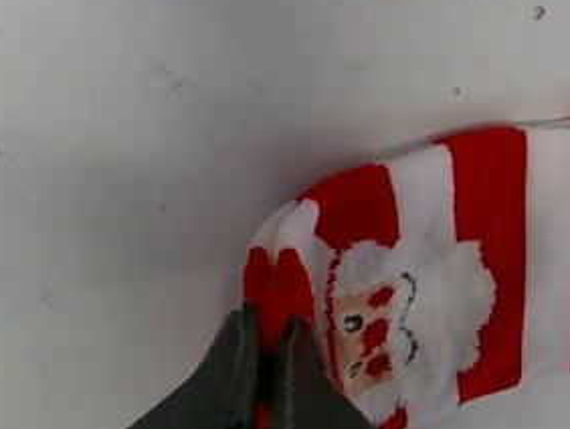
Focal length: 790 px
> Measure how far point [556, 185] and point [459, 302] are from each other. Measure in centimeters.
3.7 cm
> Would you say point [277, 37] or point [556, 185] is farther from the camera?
Point [556, 185]
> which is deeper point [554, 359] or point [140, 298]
Point [554, 359]
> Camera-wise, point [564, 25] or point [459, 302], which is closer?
Point [564, 25]
